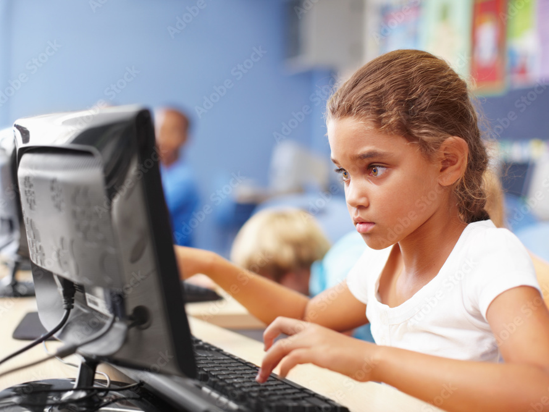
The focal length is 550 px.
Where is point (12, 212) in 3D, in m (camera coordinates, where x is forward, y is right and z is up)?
(1.34, -0.64, -0.02)

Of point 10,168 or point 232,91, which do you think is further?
point 232,91

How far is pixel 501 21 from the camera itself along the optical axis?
2.85m

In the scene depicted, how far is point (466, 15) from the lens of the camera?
10.1 feet

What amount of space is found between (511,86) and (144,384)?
2.62m

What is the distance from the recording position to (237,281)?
0.99 m

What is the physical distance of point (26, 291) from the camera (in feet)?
4.34

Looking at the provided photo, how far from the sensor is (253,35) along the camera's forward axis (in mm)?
5154

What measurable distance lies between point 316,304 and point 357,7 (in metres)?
4.09

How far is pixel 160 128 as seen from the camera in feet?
9.90

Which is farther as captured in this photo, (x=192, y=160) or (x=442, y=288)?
(x=192, y=160)

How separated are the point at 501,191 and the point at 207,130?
157 inches

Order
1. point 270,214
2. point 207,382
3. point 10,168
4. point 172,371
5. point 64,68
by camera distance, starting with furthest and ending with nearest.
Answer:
point 64,68 → point 270,214 → point 10,168 → point 207,382 → point 172,371

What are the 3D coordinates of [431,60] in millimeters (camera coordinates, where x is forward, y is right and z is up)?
(794, 224, 208)

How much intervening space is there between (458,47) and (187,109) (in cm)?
258

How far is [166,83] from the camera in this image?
4.88 m

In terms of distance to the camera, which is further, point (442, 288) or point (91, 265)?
point (442, 288)

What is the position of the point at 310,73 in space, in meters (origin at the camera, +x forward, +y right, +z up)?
(5.30, 0.35, 1.27)

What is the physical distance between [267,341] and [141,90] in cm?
440

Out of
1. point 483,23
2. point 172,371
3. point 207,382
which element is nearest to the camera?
point 172,371

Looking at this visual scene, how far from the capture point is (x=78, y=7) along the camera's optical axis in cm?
453

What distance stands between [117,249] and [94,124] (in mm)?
122

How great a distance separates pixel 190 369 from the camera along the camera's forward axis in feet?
1.68
